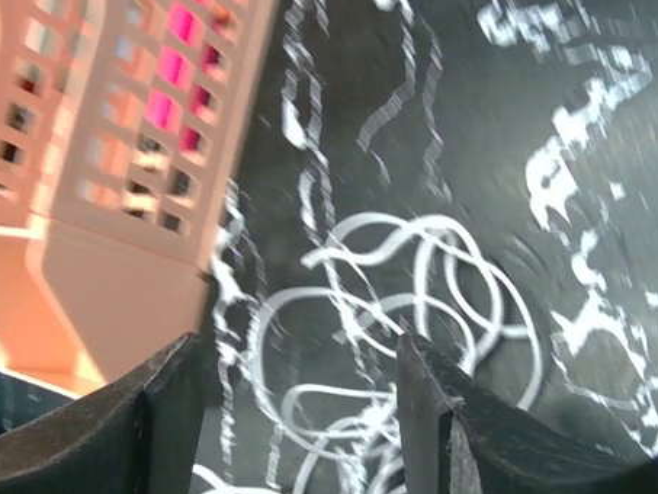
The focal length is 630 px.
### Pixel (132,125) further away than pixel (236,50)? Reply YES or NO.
NO.

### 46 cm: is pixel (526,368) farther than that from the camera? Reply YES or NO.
NO.

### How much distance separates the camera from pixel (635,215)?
20.4 cm.

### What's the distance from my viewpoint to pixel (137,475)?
9.3 cm.

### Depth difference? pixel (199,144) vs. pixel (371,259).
4.6 cm.

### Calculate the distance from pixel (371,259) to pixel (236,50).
13.0 cm.

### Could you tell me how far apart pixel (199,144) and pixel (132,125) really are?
4.1 cm.

